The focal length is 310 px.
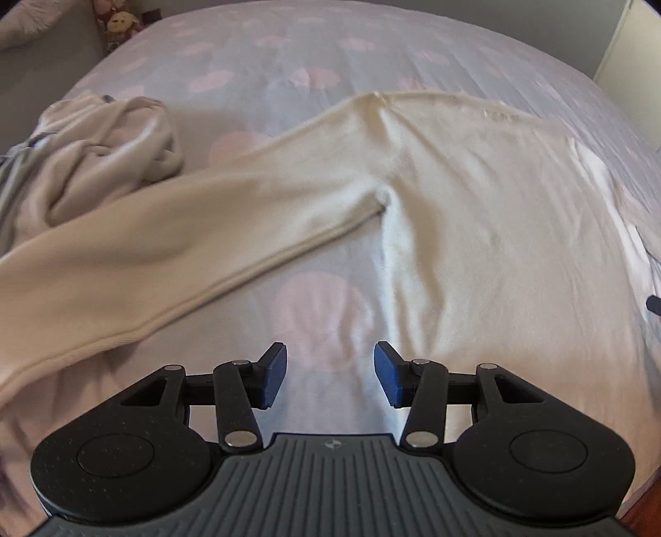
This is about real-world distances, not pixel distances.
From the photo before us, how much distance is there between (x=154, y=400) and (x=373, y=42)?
63.3 centimetres

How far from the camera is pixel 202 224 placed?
23.8cm

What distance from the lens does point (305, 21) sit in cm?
51.7

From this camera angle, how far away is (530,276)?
23.8 cm

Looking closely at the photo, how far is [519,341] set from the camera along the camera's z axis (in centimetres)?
20.9

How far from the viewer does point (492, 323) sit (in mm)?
215

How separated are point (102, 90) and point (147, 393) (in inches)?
24.36

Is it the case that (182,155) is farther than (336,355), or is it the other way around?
(182,155)

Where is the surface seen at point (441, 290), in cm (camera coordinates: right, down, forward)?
(8.3, 1.1, 22.5)

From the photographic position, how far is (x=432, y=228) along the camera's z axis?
25.2 centimetres

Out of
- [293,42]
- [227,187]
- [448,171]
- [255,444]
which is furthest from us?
[293,42]

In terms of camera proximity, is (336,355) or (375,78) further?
(375,78)

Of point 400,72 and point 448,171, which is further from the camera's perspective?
point 400,72

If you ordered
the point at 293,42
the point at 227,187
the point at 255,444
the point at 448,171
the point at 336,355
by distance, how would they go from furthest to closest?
1. the point at 293,42
2. the point at 448,171
3. the point at 227,187
4. the point at 336,355
5. the point at 255,444

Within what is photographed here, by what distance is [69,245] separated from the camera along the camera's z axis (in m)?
0.17

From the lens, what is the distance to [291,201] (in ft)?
0.84

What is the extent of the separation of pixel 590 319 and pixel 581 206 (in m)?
0.17

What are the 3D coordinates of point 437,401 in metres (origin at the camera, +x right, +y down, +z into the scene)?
(0.029, 0.034, 0.076)

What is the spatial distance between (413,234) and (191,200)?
0.19m

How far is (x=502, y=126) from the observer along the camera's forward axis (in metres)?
0.35

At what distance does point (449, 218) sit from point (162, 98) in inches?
16.14

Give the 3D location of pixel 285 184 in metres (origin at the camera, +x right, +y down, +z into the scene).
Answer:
(-0.042, -0.082, 0.264)

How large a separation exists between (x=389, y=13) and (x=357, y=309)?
2.919 feet
